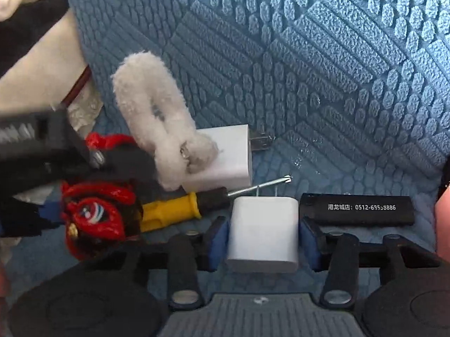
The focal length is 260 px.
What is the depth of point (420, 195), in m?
0.172
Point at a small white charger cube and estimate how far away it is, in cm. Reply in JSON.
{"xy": [264, 224], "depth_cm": 12.0}
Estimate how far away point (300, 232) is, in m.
0.119
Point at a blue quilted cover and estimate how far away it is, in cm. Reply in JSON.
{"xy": [358, 53], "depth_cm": 14.0}
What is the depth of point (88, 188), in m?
0.130
